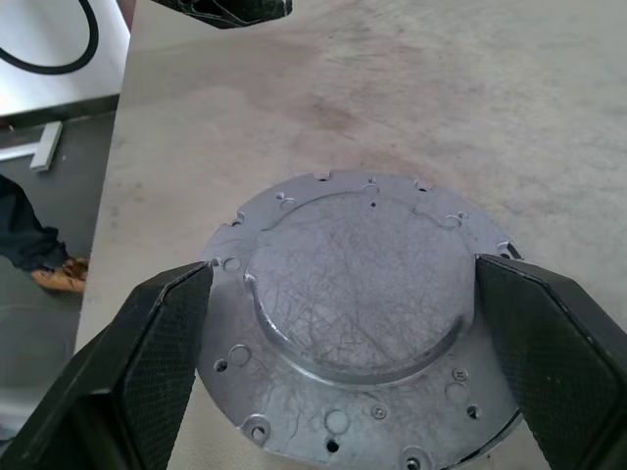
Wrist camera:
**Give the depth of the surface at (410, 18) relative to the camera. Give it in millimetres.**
Approximately 268 mm.

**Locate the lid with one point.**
(357, 285)

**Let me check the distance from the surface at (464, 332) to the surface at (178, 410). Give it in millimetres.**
Approximately 65 mm.

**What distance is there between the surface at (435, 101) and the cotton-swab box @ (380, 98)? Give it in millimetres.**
I can't answer that: there isn't a cotton-swab box in the photo.

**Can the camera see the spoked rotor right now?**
No.

